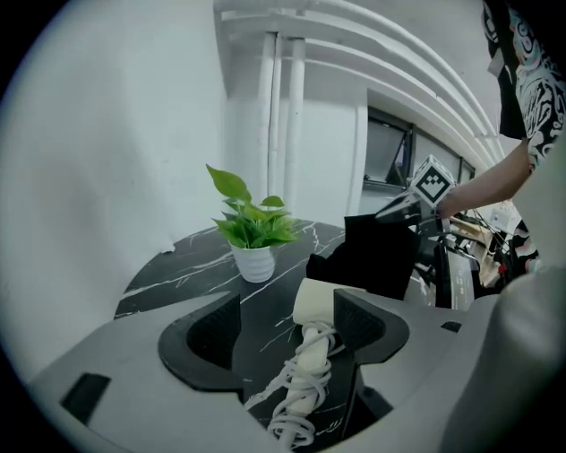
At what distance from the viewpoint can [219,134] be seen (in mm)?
756

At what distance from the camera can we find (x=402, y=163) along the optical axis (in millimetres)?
1317

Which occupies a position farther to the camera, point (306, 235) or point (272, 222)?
point (306, 235)

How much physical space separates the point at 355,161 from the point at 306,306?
3.842 feet

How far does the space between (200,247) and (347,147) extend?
117.3 cm

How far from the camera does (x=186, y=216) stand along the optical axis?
0.515 metres

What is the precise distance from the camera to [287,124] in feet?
2.293

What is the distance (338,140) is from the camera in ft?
2.983

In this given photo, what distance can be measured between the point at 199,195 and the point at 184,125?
1.077 ft

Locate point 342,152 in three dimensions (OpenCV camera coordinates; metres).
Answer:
(0.471, -0.584, 0.947)

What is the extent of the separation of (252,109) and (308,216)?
2.990 ft

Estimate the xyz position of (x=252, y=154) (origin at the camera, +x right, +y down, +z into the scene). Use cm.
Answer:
(-19.9, -46.0, 80.2)

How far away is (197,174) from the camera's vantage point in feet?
1.889

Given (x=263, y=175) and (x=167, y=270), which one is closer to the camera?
(x=167, y=270)

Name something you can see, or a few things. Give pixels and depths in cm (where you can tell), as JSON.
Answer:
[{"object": "cord", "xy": [301, 390]}, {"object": "white hair dryer", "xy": [316, 306], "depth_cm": 16.6}]

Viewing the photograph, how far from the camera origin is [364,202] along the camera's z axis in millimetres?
1431

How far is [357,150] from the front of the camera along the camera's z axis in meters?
0.936

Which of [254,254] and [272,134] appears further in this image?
[272,134]
